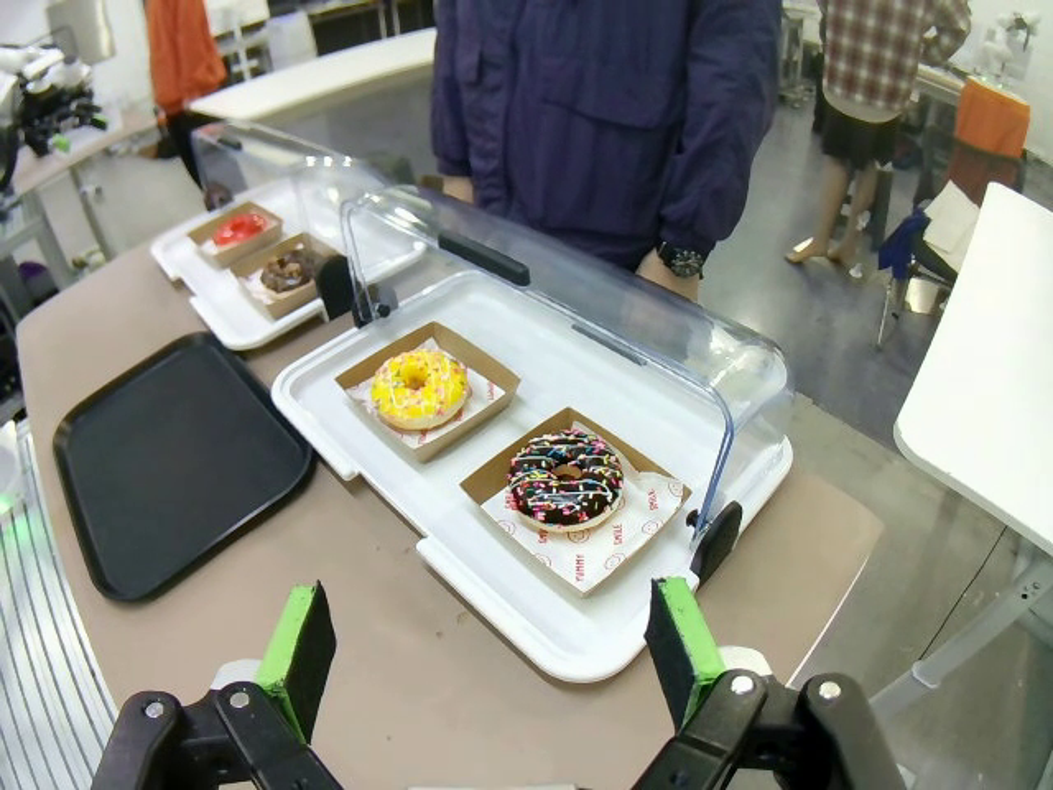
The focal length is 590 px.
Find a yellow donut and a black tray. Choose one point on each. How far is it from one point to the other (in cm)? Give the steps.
Yellow donut: pixel (422, 390), depth ~ 55.5 cm
Black tray: pixel (181, 451), depth ~ 56.1 cm
Offset in the image plane ~ 27.7 cm
Depth offset = 56.1 - 55.5 = 0.6 cm
Total distance = sqrt(offset in the image plane**2 + depth offset**2) = sqrt(27.7**2 + 0.6**2) = 27.7 cm
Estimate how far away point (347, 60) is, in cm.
203.9
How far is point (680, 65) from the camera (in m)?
0.621
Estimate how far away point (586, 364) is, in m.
0.621
